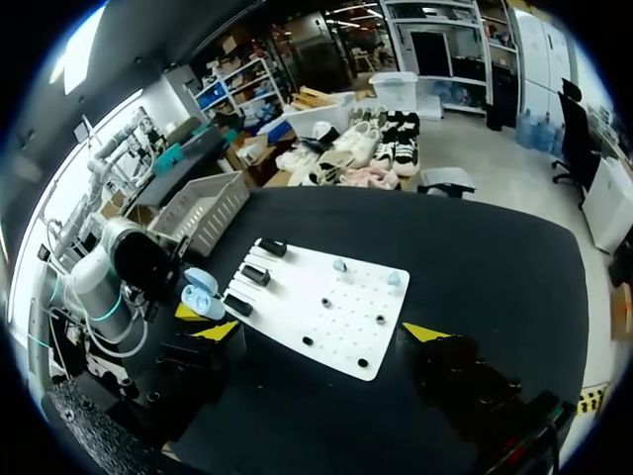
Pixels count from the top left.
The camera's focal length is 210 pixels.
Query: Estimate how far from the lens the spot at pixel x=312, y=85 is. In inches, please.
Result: 117.6 in.
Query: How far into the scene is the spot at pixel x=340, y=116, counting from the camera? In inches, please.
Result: 38.7 in.
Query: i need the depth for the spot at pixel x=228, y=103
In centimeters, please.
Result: 316.9 cm.
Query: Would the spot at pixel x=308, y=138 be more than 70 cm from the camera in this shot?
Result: Yep.
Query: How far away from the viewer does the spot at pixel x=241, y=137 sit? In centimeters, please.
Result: 258.7 cm.
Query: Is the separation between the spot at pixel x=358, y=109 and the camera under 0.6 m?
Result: Nope.
